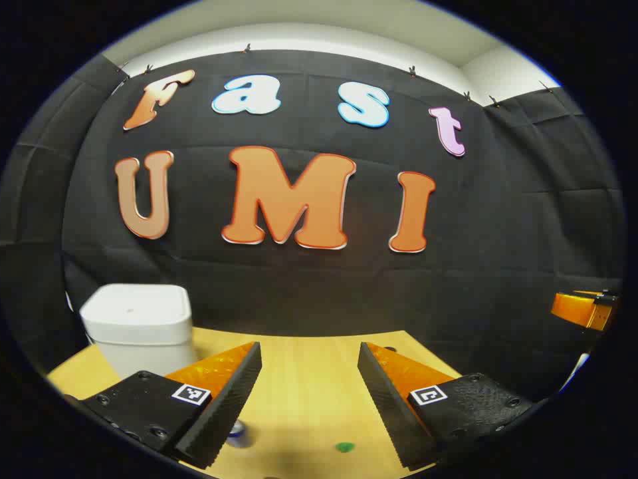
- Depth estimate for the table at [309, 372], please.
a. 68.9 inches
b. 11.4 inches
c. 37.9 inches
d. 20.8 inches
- d.
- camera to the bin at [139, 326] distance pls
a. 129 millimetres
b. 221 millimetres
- b.
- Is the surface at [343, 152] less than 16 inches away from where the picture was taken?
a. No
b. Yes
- a.
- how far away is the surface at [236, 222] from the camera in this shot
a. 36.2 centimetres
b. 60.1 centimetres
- b.
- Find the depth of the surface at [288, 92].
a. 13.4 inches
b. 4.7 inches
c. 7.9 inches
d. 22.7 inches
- d.
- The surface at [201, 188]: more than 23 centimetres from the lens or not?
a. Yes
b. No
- a.
